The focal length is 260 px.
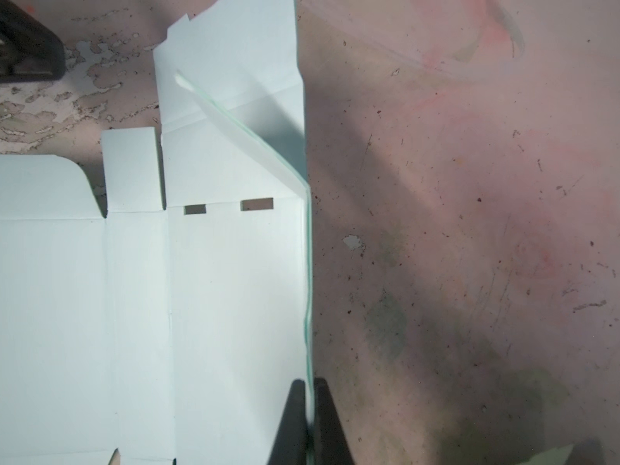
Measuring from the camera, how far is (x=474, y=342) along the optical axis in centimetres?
19.3

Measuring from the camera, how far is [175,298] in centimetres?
14.4

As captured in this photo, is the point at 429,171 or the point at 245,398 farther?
the point at 429,171

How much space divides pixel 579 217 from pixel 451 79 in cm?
14.6

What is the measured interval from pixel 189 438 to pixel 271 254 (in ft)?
0.37

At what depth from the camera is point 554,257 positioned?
0.21m

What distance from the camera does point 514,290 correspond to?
201mm

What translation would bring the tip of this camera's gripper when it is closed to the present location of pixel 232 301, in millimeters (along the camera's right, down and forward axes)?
(-34, -23, 31)

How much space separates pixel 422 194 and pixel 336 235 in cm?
7.5

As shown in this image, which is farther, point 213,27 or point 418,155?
point 418,155

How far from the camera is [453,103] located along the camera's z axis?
0.22 meters

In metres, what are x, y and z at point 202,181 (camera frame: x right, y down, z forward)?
(-0.054, -0.024, 0.133)

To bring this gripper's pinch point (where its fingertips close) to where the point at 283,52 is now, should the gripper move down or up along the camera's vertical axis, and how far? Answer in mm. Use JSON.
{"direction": "up", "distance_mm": 118}

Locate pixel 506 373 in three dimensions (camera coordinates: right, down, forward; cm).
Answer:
(14.4, 9.7, 19.1)

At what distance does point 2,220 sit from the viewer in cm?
16.0

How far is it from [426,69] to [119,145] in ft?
0.77

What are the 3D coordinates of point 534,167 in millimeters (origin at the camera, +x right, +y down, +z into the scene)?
(182, -49, 219)

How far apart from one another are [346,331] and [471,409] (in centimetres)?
10.3

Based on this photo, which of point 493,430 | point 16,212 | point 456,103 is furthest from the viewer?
point 456,103

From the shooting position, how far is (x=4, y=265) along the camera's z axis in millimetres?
157

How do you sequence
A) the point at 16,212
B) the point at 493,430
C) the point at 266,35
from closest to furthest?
the point at 266,35
the point at 16,212
the point at 493,430

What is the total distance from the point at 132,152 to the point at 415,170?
19.5 cm

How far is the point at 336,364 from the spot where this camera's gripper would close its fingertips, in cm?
10.0

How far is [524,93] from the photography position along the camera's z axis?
22.9 centimetres

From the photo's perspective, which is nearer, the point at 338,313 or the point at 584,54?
the point at 338,313

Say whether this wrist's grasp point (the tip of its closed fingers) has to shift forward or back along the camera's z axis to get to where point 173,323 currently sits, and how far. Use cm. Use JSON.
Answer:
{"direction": "forward", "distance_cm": 5.2}

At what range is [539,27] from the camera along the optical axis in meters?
0.24
